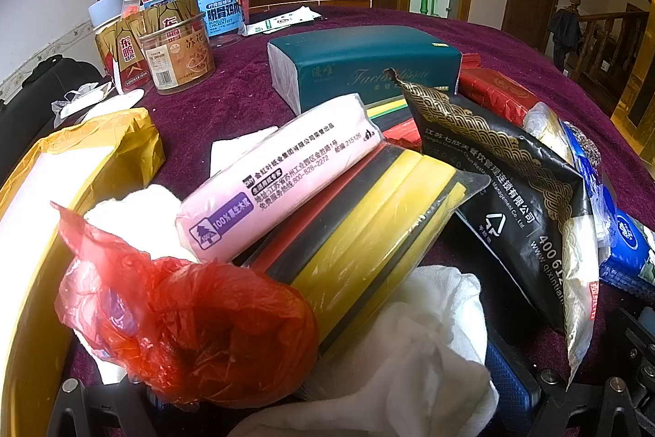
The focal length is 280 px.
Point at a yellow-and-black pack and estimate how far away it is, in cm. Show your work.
Pixel: (375, 224)
Edges: (316, 196), (407, 273)
Apparent span = √((407 - 316)² + (273 - 196)²) = 119 px
Physical span ≈ 3.6 cm
Distance from the camera = focal length × physical span / apparent span = 280 × 3.6 / 119 = 8.5 cm
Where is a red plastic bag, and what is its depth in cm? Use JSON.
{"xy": [187, 329], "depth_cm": 5.5}
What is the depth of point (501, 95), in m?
0.20
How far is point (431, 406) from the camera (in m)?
0.06
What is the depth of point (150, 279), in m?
0.06
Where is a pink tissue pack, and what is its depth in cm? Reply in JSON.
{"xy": [284, 178], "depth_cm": 8.3}
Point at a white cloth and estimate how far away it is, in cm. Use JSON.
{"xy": [394, 385], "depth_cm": 6.1}
